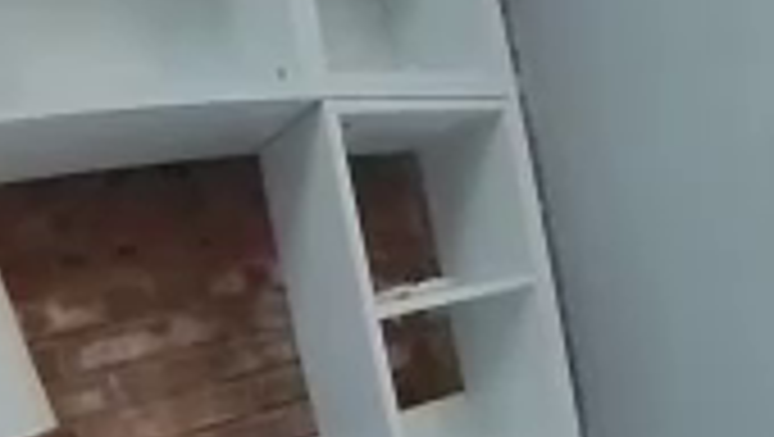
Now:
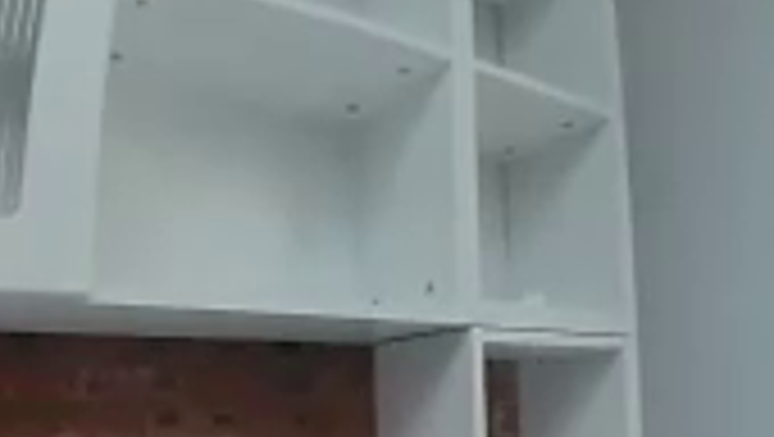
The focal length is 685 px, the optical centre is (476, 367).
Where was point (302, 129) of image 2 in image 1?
out of view
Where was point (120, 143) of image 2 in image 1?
out of view
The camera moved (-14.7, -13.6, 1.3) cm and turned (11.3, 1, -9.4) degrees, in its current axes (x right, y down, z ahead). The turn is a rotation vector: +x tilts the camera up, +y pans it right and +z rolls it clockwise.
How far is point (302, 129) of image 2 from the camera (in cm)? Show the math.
Same point in image 1: out of view, so can't triangulate
Depth ~ 92.1 cm
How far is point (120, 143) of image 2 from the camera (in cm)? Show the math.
Same point in image 1: out of view, so can't triangulate
Depth ~ 76.4 cm
